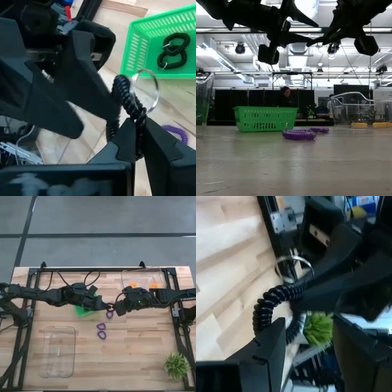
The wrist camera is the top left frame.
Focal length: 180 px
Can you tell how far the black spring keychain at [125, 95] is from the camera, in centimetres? 10.8cm
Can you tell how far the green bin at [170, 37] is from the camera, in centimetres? 31.6cm
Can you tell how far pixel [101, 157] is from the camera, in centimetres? 6.3cm
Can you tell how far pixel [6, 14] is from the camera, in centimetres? 12.6cm
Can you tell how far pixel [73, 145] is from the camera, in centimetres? 50.1cm
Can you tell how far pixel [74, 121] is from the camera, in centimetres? 9.9cm
